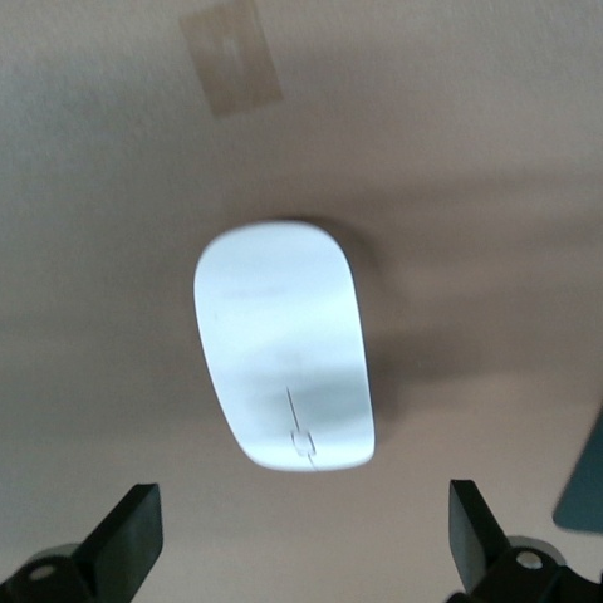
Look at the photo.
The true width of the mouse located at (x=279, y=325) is 5.9 centimeters.
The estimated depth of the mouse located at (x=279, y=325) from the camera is 17.5 centimeters.
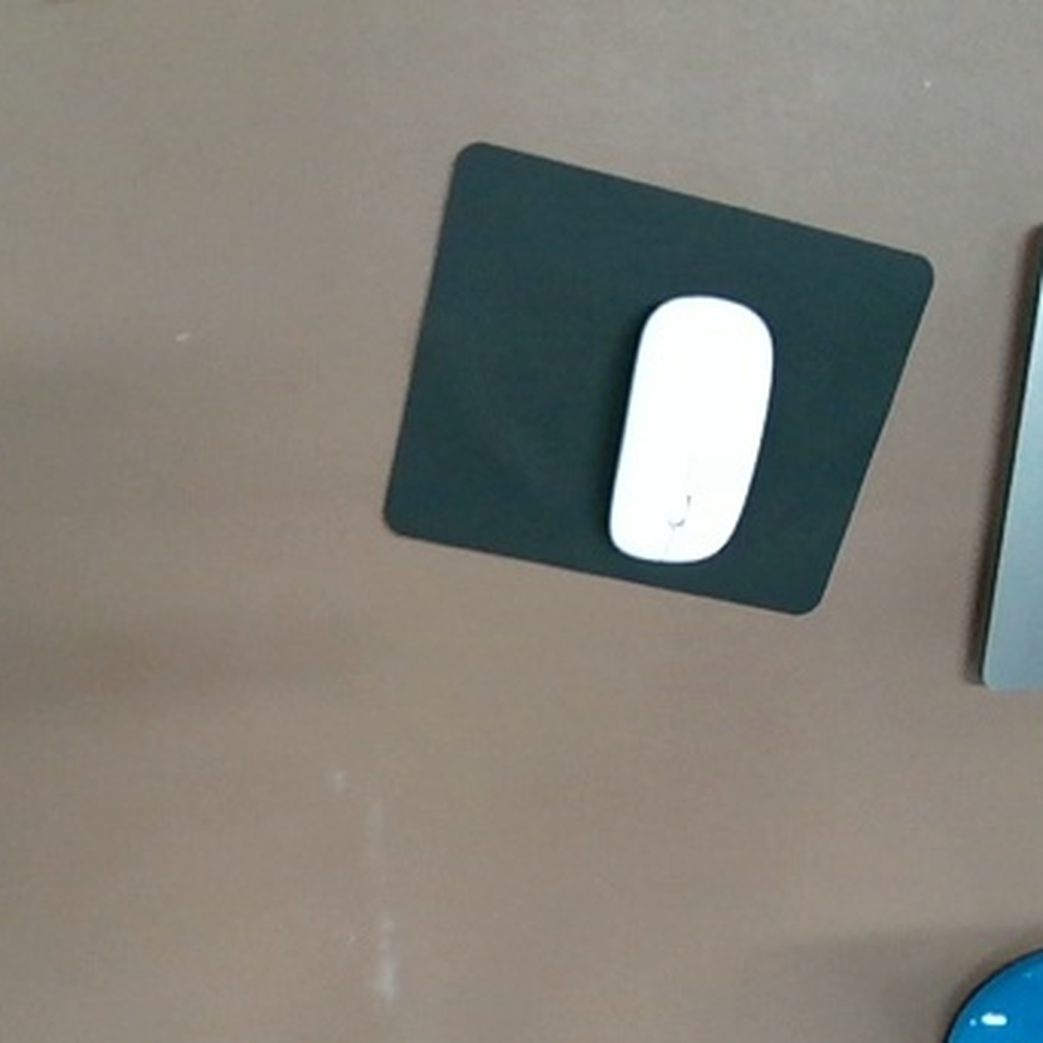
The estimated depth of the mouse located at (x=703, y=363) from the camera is 48.4 centimeters.
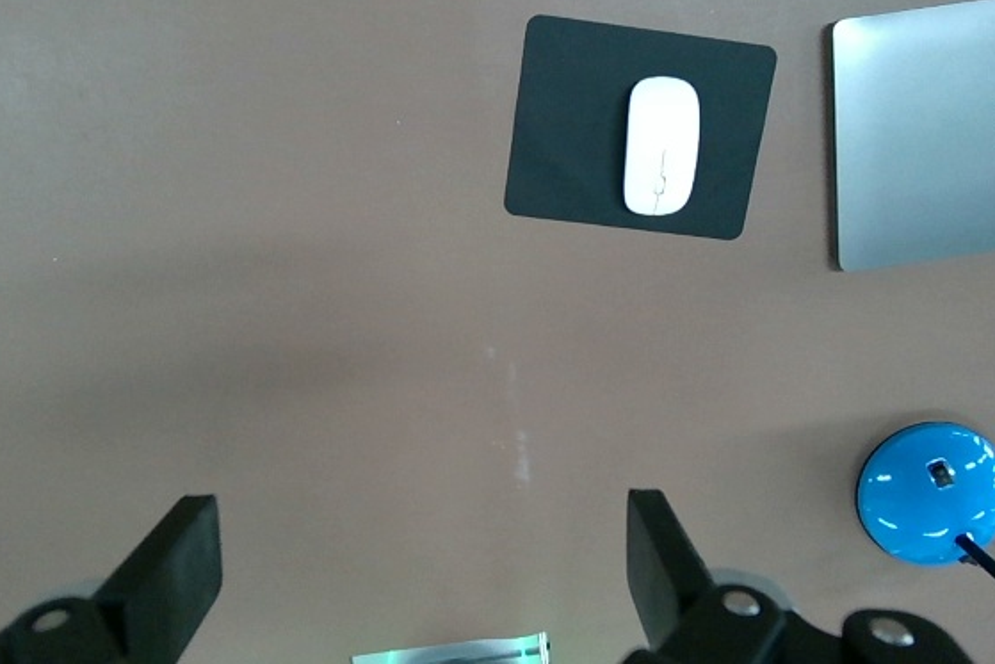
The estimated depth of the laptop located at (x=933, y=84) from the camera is 56.4 centimeters.
